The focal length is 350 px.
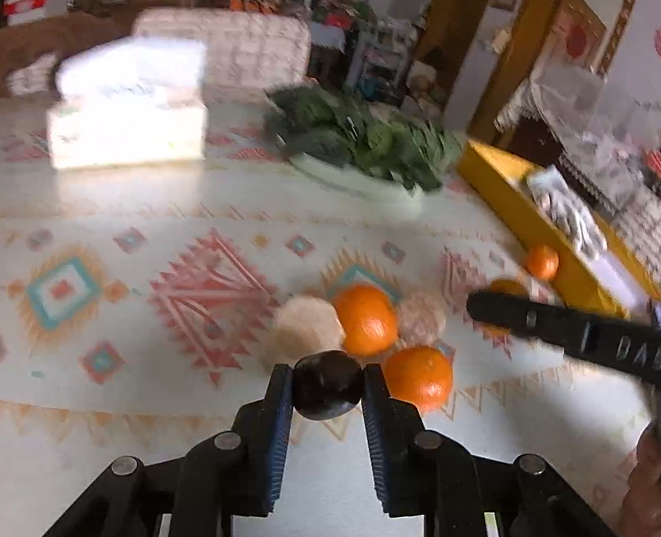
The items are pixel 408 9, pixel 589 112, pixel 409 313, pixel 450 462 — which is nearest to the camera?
pixel 450 462

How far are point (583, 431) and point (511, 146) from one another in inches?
66.68

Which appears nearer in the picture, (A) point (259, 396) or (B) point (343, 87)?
(A) point (259, 396)

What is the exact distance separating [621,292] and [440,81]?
3.317 metres

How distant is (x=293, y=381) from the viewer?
0.362 ft

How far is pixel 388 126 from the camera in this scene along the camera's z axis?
0.989 feet

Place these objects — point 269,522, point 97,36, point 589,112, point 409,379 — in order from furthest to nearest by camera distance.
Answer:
point 589,112 > point 97,36 > point 409,379 > point 269,522

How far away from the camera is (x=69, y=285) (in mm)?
153

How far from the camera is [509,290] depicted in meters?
0.172

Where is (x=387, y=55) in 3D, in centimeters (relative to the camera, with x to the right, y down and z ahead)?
(62.8, -236.4, 327.8)

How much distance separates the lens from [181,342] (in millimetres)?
154

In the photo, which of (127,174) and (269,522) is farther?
(127,174)

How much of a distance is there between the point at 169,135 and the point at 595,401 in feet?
1.317

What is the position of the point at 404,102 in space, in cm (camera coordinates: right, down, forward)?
(78.0, -175.6, 329.4)

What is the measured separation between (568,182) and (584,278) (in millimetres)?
1324

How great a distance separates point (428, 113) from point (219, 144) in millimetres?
3134

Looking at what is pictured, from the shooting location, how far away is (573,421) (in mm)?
176

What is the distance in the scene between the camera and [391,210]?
0.988ft

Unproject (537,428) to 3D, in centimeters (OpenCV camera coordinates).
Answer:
(12.8, 9.6, 16.7)

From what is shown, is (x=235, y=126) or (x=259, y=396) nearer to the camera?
(x=259, y=396)

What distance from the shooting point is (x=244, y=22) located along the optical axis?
606 mm

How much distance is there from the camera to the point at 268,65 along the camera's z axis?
0.685m

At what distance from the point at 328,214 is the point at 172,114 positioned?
0.153 m
